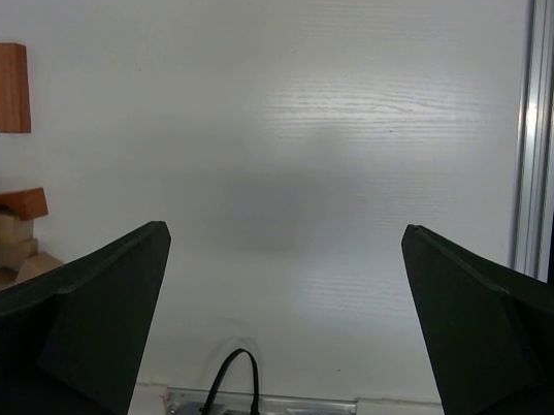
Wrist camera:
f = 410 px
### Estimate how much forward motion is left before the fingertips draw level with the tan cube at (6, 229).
Around 5.7 inches forward.

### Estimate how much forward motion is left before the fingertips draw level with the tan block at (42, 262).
Around 5.0 inches forward.

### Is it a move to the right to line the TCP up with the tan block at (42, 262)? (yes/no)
no

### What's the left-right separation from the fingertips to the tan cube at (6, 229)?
Probably 11.1 inches left.

